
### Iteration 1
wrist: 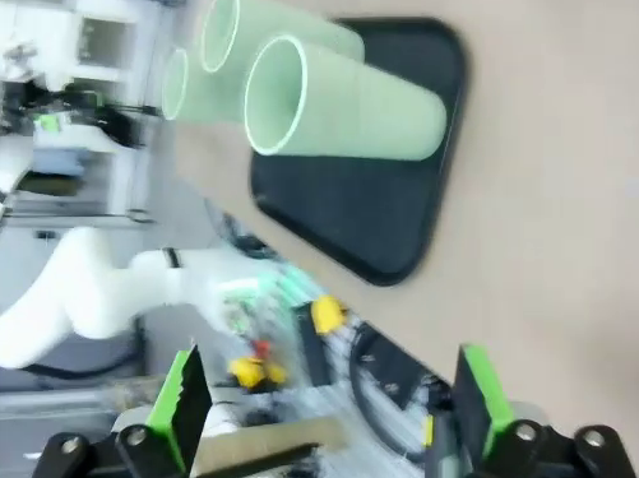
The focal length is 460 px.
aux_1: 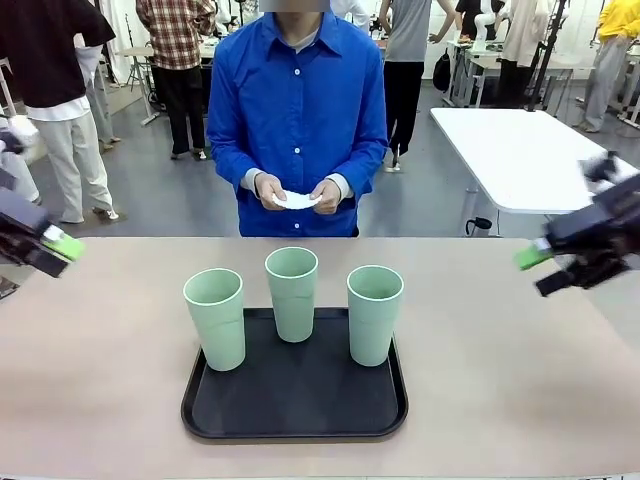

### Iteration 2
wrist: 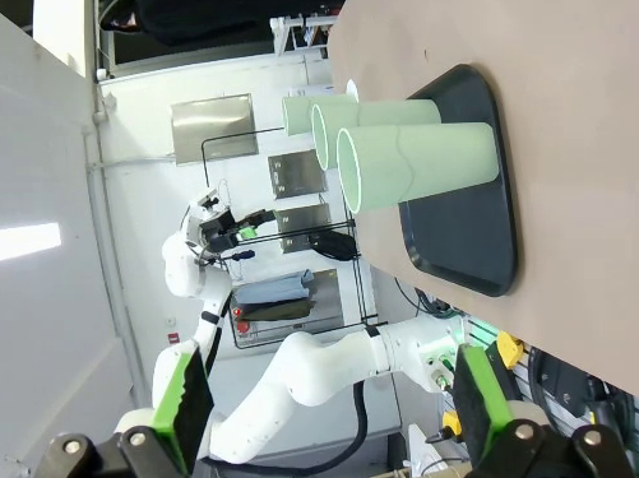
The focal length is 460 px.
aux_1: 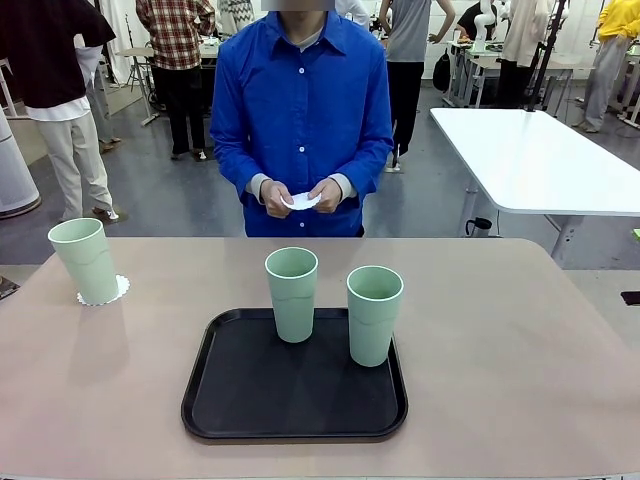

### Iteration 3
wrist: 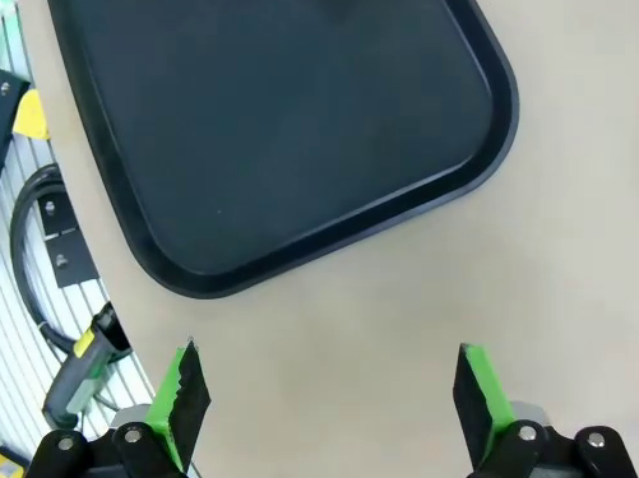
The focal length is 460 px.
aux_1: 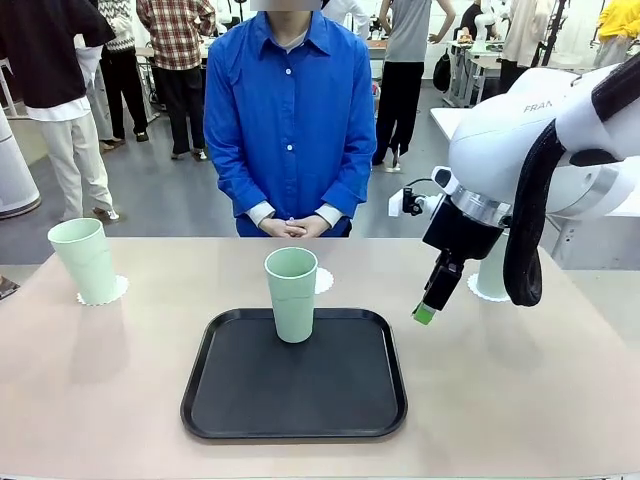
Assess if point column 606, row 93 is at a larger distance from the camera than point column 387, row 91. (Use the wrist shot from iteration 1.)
no
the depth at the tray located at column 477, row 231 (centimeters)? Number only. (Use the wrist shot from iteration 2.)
53.1
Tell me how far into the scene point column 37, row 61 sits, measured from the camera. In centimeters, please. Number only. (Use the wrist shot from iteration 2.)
290.0
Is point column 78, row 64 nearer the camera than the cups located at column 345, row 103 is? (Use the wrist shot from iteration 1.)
no
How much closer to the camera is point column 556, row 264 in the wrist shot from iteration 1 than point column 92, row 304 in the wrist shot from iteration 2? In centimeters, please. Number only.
326.4
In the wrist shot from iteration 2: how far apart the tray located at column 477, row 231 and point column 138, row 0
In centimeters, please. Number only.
236.0
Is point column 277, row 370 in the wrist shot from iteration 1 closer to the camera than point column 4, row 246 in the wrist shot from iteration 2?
yes
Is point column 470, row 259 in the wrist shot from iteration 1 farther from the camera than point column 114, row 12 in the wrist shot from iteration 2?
no
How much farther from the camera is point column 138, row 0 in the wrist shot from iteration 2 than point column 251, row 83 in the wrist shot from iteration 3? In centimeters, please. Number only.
186.4
